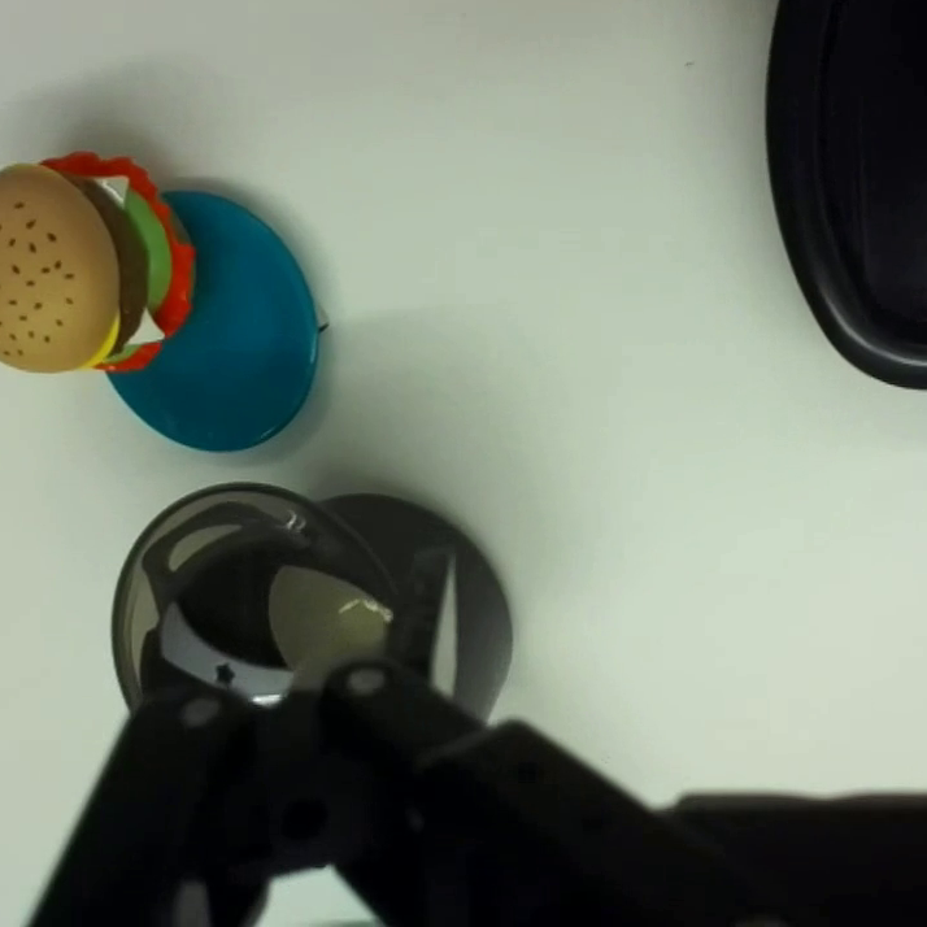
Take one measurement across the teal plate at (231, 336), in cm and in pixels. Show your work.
Actual span ≈ 9.4 cm
Opposite edges: (190, 447), (259, 219)
Span in the image = √((259 - 190)² + (447 - 219)²) = 238 px
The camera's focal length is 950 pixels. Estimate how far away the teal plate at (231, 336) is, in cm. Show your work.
Depth = focal length · actual span / span in the image = 950 · 9.4 / 238 = 37.5 cm
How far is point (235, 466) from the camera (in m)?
0.381
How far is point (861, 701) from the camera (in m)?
0.349
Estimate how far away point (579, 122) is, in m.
0.312
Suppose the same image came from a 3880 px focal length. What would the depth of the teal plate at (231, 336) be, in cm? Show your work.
Depth = focal length · actual span / span in the image = 3880 · 9.4 / 238 = 153.2 cm
